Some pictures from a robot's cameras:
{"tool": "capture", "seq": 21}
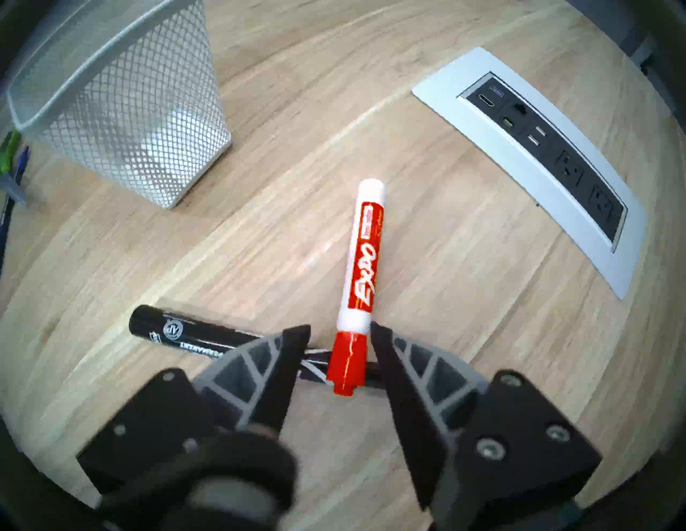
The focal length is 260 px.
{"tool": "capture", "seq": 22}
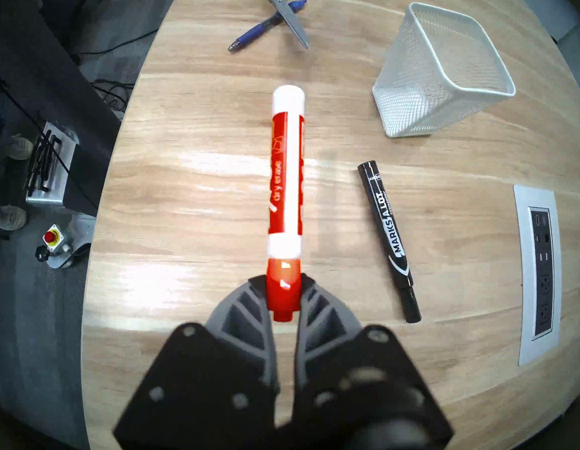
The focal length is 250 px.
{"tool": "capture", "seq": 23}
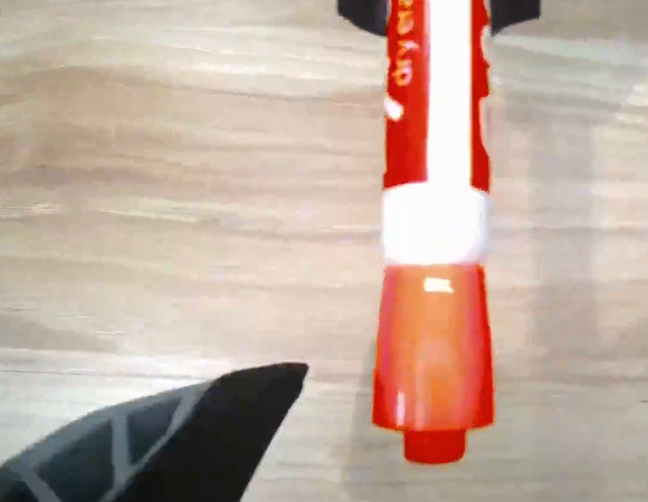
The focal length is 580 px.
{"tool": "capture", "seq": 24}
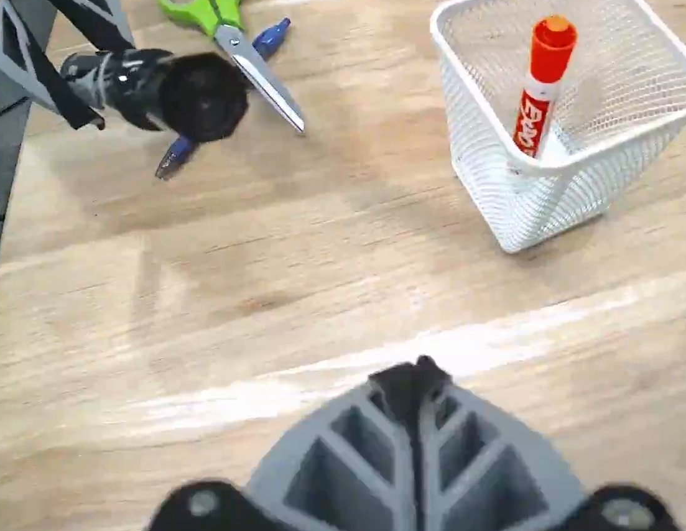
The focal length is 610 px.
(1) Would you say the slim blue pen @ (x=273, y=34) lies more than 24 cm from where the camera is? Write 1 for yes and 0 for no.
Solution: 1
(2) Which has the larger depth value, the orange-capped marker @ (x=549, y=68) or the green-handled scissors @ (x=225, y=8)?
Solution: the green-handled scissors
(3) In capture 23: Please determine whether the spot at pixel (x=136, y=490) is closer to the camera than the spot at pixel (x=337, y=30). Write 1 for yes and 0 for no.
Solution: 1
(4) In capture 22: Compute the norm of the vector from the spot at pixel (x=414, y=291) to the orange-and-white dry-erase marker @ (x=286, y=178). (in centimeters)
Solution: approx. 20.8 cm
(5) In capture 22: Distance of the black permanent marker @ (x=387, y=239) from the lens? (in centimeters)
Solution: approx. 23.4 cm
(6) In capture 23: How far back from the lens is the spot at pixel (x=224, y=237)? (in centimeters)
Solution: approx. 17.6 cm
